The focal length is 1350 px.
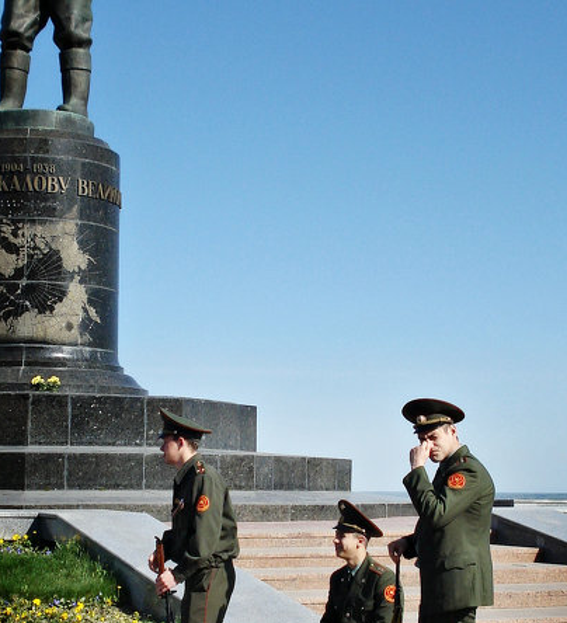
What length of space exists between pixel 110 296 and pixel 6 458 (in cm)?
368

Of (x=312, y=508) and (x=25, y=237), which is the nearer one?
(x=312, y=508)

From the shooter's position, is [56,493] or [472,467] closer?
[472,467]

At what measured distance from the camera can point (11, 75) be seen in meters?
17.3

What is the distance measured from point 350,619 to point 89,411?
805 cm

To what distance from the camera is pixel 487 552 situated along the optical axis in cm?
675

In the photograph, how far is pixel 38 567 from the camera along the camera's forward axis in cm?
993

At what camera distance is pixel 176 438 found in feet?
23.7

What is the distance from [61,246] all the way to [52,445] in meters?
2.72

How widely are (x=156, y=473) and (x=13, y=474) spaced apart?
145cm

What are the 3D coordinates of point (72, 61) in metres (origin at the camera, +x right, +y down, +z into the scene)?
(-2.74, -3.25, 17.49)

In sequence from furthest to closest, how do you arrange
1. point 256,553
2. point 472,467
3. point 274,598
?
point 256,553 > point 274,598 > point 472,467

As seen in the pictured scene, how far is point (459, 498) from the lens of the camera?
6619 mm

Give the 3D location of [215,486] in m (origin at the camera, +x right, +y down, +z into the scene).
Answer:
(-0.36, 0.92, 7.09)

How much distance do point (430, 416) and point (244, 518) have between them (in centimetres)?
631

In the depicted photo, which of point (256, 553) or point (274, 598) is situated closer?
point (274, 598)

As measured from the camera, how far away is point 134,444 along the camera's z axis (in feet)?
49.3

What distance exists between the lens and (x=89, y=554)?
10.3 metres

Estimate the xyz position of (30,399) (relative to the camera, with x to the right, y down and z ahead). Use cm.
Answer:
(-273, 95, 1456)

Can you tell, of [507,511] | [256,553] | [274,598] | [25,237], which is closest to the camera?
[274,598]

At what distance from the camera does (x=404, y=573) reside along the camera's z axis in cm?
1064

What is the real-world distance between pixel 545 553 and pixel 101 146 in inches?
310

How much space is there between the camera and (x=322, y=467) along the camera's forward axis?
15.6 meters
